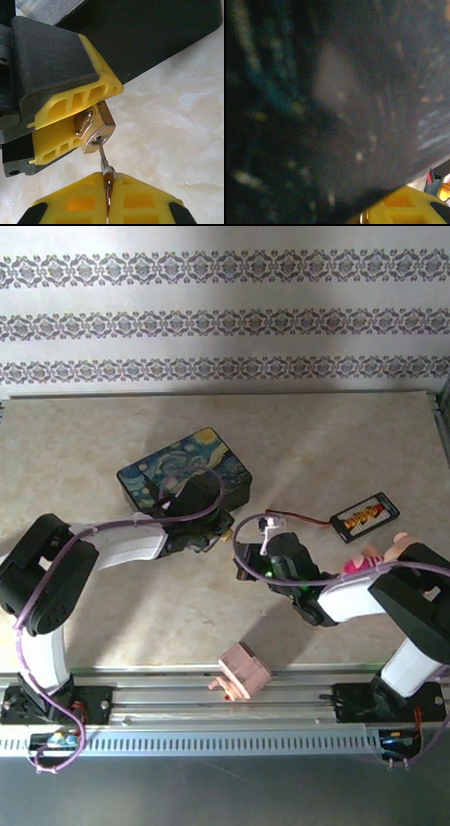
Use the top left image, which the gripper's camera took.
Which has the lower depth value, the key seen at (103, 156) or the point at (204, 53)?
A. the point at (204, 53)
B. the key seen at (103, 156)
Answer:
B
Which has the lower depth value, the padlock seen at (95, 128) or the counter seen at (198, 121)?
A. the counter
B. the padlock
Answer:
B
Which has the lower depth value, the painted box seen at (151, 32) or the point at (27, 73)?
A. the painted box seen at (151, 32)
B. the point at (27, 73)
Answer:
B
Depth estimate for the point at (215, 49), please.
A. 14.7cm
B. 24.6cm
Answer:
A
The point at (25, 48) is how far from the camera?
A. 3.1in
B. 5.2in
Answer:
A
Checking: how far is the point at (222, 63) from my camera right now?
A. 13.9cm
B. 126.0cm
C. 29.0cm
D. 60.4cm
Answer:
A
